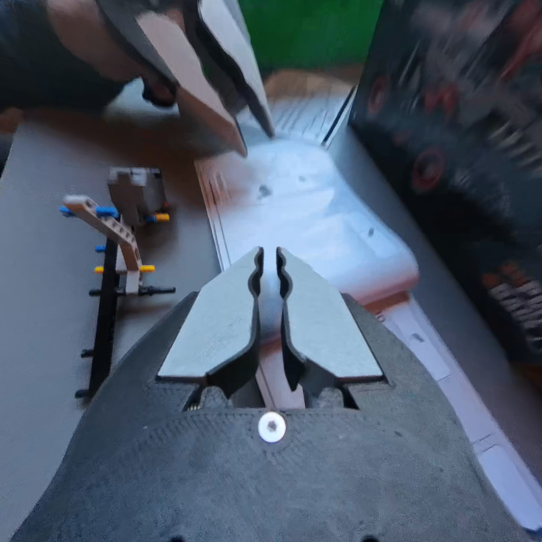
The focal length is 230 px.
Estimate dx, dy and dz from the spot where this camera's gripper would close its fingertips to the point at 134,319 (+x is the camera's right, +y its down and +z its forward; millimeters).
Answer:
(-101, 50, 17)

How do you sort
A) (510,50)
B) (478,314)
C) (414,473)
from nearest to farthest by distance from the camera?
1. (414,473)
2. (510,50)
3. (478,314)

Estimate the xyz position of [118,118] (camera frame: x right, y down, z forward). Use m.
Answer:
(-0.178, -0.177, 0.265)

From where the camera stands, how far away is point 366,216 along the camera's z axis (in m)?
0.184

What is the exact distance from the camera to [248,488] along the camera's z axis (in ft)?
0.135

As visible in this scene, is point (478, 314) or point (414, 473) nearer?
point (414, 473)

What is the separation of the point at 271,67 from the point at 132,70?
16.9cm

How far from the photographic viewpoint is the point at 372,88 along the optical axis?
20.7cm

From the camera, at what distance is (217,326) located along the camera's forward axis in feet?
0.260

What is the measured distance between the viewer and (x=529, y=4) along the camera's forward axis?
0.337 feet

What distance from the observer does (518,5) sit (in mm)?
106

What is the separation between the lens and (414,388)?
61 mm

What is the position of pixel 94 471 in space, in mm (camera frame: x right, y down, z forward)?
(-36, 41, 46)

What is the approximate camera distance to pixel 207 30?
0.545 ft

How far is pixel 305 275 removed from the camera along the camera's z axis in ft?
0.350

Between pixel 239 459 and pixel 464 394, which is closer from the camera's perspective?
pixel 239 459

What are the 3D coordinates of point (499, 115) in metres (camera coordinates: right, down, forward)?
(0.124, -0.085, 0.124)

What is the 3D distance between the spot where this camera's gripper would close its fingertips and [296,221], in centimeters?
5.2

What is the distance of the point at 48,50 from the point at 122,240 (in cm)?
22.0

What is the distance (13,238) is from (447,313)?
362 mm

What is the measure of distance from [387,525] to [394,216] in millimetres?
210

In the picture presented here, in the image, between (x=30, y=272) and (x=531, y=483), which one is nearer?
(x=531, y=483)

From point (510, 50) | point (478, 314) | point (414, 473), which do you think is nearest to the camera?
point (414, 473)

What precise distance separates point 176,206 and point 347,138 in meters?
0.193

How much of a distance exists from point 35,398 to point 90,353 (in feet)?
0.146

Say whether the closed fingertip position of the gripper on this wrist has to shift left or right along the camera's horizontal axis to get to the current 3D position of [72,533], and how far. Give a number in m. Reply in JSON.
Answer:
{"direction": "left", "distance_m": 0.032}

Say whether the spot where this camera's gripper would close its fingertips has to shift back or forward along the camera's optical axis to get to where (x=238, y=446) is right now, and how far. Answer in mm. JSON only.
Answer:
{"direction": "back", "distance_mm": 106}
